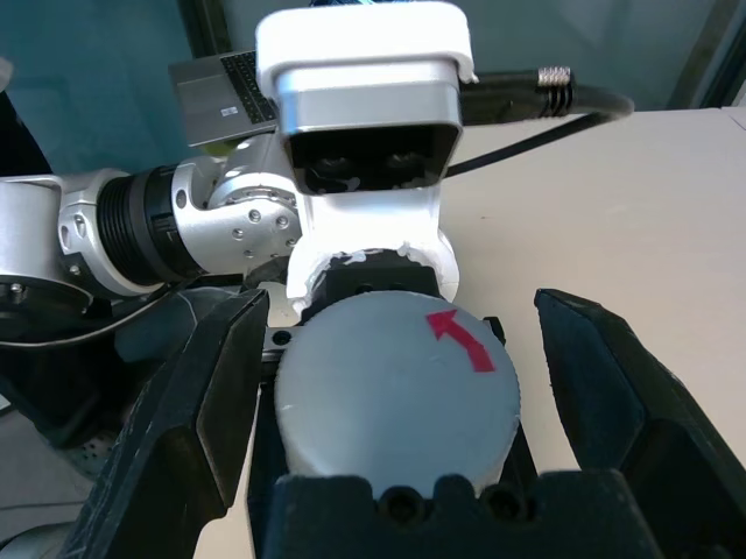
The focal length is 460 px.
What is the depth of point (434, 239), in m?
0.16
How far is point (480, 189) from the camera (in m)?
0.49
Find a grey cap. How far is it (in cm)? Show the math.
Position in the image: (398, 393)
Endpoints: (275, 396), (517, 391)
Apparent size = sqrt((517 - 275)^2 + (396 - 391)^2) = 242 px
Physical size ≈ 4.9 cm
Distance from the camera = focal length * physical size / apparent size = 460 * 4.9 / 242 = 9.3 cm
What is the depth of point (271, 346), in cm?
13.8
